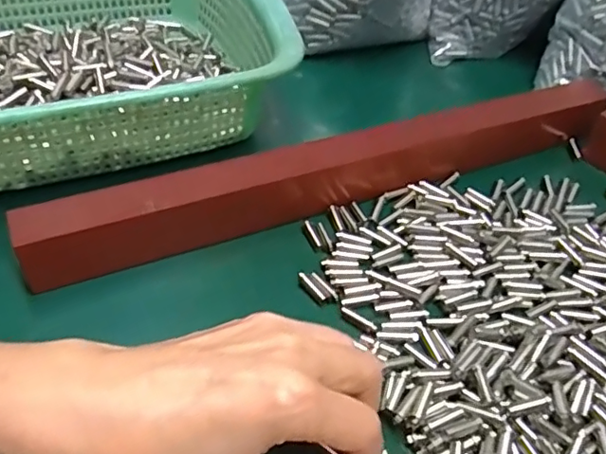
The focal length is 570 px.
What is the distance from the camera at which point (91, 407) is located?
191mm

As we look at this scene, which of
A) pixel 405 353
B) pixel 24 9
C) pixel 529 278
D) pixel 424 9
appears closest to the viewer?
pixel 405 353

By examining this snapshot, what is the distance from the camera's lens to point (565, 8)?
45.0 cm

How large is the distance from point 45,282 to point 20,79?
5.55 inches

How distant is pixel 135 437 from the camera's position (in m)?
0.188

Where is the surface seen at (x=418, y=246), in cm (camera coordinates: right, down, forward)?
(6.8, 1.2, 33.2)

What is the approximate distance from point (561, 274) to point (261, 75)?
0.682 feet

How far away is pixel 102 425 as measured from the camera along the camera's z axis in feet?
0.621

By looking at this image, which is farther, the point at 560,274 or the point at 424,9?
the point at 424,9

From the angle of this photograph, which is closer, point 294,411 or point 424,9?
point 294,411

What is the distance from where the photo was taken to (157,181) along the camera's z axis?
30.7 cm

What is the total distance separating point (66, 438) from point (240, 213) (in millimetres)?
160

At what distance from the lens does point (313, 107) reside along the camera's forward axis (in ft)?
1.648

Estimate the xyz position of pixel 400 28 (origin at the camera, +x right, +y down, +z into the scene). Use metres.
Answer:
(0.084, -0.170, 0.487)

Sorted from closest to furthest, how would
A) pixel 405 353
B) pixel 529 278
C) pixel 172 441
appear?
pixel 172 441 → pixel 405 353 → pixel 529 278

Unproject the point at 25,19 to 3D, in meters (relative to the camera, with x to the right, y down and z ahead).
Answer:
(-0.218, -0.163, 0.450)

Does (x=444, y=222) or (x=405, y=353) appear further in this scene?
(x=444, y=222)

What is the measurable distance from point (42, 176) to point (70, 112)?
0.064 m

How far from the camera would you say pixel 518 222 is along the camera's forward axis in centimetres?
35.3

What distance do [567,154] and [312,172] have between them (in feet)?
0.680

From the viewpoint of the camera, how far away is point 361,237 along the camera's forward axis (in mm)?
336

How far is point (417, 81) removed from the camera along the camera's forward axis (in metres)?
0.519

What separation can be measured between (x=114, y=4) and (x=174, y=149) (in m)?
0.187
